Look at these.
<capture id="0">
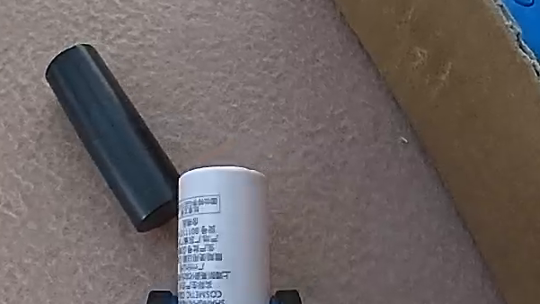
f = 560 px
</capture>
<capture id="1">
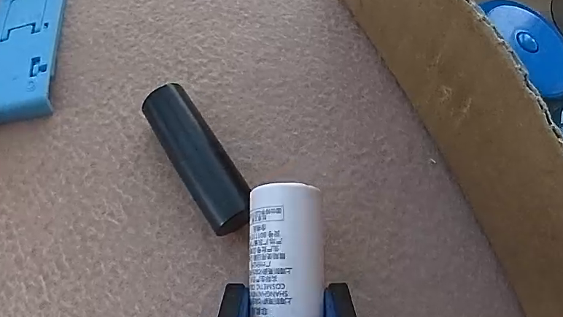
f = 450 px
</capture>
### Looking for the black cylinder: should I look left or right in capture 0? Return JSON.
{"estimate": "left"}

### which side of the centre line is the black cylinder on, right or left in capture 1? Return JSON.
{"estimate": "left"}

